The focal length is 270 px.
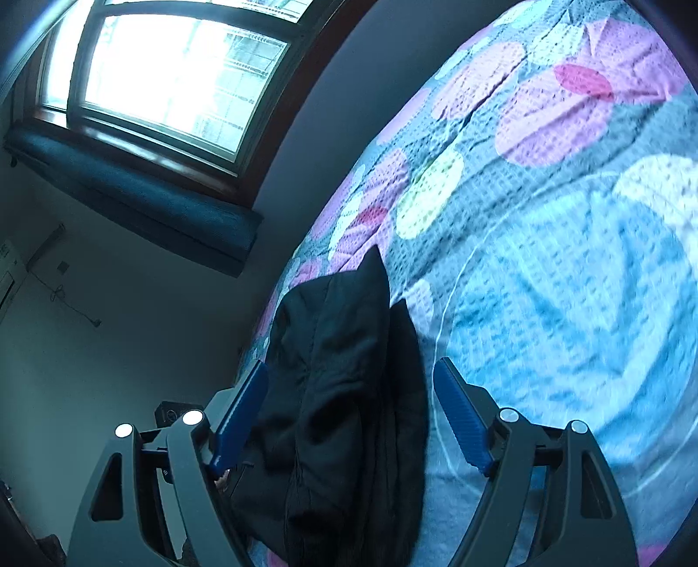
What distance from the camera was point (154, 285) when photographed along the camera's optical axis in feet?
3.937

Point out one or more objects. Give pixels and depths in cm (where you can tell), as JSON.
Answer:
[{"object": "bedspread", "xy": [567, 279], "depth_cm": 9.5}, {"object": "window", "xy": [175, 66]}, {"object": "garment", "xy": [336, 393], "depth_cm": 13.7}]

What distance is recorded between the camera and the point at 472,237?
17.3 centimetres

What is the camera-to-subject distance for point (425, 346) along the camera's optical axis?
0.583 feet

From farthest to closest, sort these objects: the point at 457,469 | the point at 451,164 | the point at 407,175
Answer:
1. the point at 407,175
2. the point at 451,164
3. the point at 457,469

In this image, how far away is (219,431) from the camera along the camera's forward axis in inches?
2.73

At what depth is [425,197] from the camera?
24.4cm

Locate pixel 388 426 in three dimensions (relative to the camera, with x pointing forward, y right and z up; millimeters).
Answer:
(141, 21, -78)

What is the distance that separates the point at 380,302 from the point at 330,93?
0.695 m

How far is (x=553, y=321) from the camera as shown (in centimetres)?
9.7

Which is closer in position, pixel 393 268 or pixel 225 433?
pixel 225 433

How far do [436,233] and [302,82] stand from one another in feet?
2.206

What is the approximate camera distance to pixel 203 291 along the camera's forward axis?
1188 mm

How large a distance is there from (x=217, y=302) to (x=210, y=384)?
44.6 cm

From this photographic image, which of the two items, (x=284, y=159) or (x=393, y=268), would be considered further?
(x=284, y=159)

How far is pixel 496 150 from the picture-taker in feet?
0.542

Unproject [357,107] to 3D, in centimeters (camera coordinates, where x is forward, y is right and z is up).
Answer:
(61.0, 1.6, 50.5)

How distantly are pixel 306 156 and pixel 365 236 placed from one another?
1.778ft
